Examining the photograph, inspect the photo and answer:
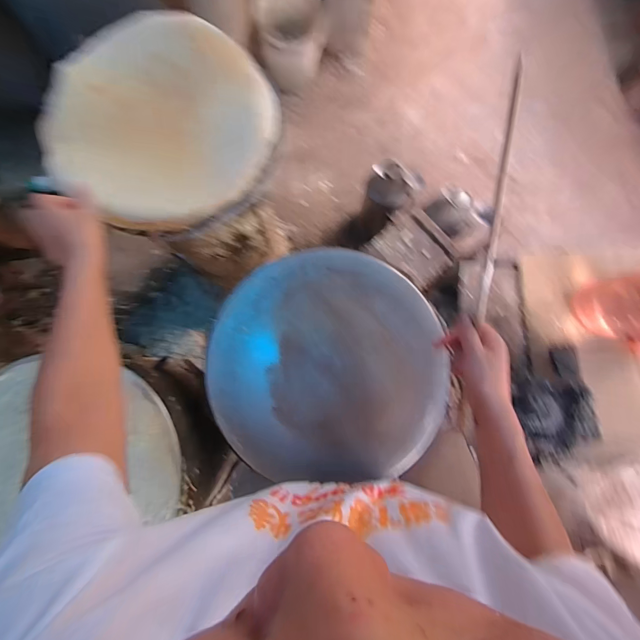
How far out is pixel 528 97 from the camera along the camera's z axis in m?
1.64

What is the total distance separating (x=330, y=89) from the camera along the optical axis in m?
1.50

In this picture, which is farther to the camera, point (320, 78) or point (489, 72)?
point (489, 72)

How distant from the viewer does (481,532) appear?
28.4cm

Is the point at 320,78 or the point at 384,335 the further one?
the point at 320,78

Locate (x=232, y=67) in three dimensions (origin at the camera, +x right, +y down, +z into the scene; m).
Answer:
(-0.141, -0.407, 0.546)

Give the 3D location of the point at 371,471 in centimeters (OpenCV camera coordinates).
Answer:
(7.7, 22.8, 51.0)

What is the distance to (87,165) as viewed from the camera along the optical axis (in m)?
0.51

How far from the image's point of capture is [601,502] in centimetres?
132.0

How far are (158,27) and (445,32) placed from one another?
1.76 metres

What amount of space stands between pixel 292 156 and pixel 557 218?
1.16 m

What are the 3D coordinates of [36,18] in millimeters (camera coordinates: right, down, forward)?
(-945, -1003, 1128)

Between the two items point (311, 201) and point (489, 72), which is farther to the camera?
point (489, 72)

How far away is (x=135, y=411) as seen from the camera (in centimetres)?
48.3

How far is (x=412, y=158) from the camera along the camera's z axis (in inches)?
60.32

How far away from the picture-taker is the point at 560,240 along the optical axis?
143.2cm

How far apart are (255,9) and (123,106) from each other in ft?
3.57

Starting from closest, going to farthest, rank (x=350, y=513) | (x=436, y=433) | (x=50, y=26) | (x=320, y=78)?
1. (x=350, y=513)
2. (x=436, y=433)
3. (x=50, y=26)
4. (x=320, y=78)

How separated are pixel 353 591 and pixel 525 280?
0.72 meters

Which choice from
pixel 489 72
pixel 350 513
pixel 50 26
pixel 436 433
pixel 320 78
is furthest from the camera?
pixel 489 72

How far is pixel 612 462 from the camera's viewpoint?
1.954ft

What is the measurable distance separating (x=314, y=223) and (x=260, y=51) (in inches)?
27.76

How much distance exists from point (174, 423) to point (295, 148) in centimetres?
134.8
